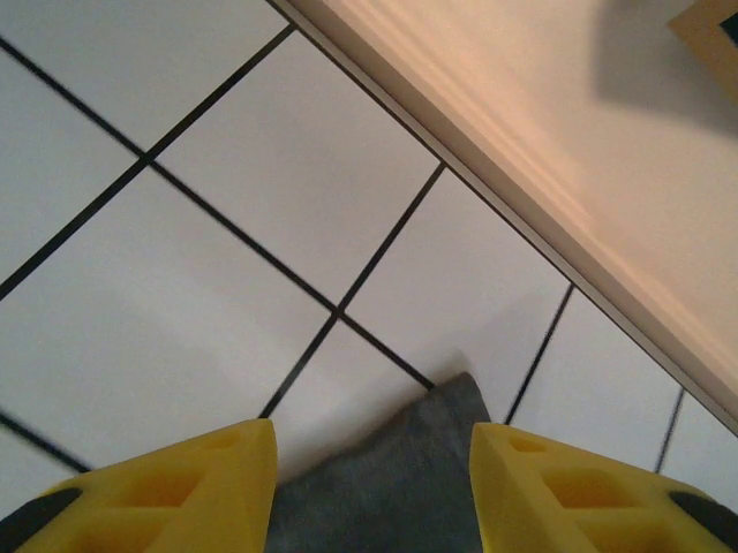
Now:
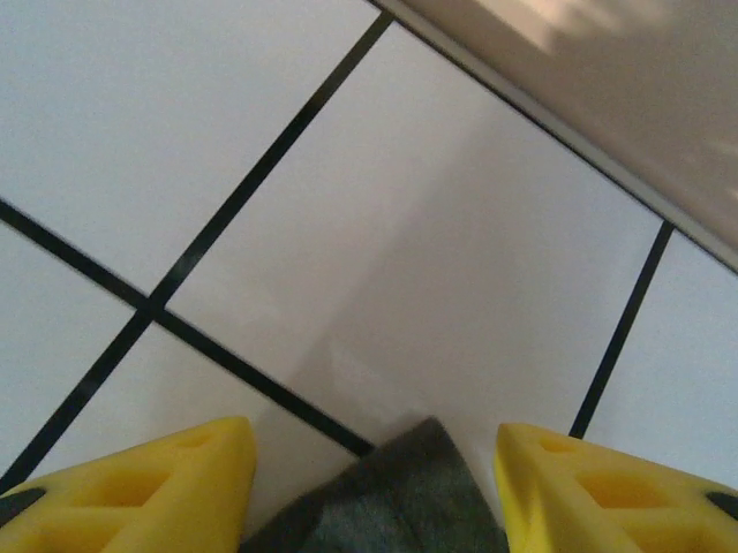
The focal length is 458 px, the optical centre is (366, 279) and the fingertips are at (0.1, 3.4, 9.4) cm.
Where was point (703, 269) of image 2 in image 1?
[589, 309]
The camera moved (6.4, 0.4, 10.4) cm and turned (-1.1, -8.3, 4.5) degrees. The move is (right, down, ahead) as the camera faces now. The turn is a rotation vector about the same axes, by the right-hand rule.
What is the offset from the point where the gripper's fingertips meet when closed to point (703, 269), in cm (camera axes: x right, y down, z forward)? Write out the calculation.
Match in image 1: (589, 309)
Lens distortion: small
Without the rotation = (589, 309) rotated by (1.1, 8.3, -4.5) degrees = (679, 281)
Parallax in x = 679 − 703 = -24 px
Pixels from centre = 679 − 366 = 313 px
Depth = (focal length × move right − pixels from centre × move ahead) / parallax = (458 × 6.4 − 313 × 10.4) / (-24) = (2931.2 − 3255.2) / (-24) = -324 / (-24) = 13.5 cm
Right of the camera = (x − centre x) × depth / focal length = (703 − 366) × 13.5 / 458 = 9.9 cm
Down from the camera = (y − centre y) × depth / focal length = (269 − 279) × 13.5 / 458 = -0.3 cm
From the fingertips = (right, down, depth) − fingertips = (9.9, -0.3, 13.5) − (0.1, 3.4, 9.4) = (9.8, -3.7, 4.1) cm
Between the fingers? no
